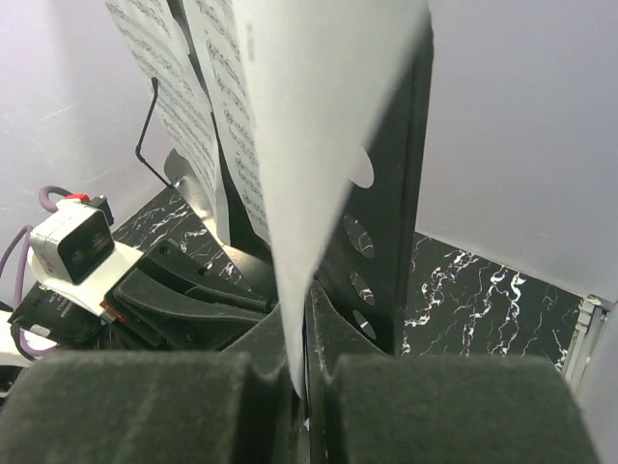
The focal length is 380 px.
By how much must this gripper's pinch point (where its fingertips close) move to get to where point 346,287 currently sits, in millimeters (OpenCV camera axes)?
(22, 9, 66)

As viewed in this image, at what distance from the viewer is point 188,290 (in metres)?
0.266

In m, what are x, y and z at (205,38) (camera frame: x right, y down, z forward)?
(-0.051, -0.097, 0.184)

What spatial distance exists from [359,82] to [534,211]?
73.2cm

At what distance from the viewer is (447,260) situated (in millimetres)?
857

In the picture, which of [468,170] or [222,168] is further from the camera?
[468,170]

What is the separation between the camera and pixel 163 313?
246 millimetres

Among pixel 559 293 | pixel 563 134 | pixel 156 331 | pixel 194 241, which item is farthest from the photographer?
pixel 194 241

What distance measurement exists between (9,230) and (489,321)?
1.118m

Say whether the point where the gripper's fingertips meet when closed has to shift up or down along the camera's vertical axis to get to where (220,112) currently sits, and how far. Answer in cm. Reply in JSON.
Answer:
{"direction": "up", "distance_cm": 9.7}

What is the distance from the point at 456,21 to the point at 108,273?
0.586 metres

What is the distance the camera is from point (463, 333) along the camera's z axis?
74.5cm

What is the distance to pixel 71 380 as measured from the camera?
0.105ft

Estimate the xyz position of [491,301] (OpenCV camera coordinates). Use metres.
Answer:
(0.378, 0.135, 0.780)

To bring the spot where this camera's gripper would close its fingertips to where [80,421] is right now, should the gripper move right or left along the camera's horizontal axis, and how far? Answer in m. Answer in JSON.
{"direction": "left", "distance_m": 0.017}

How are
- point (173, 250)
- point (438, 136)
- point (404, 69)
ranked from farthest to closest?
point (438, 136)
point (173, 250)
point (404, 69)

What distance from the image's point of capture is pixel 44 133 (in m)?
0.896

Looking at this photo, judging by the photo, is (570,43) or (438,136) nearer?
(570,43)

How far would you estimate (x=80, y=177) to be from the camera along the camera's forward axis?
1.003m

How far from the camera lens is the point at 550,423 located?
0.030m

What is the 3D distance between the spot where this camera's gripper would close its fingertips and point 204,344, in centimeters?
14.9

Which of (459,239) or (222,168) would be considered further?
(459,239)

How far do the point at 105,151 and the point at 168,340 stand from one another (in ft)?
3.113

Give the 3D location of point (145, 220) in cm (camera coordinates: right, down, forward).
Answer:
(-47.5, -4.3, 109.0)

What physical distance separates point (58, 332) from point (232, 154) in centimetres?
19.6

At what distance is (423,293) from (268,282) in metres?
0.556

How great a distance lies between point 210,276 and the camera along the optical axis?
0.899 feet
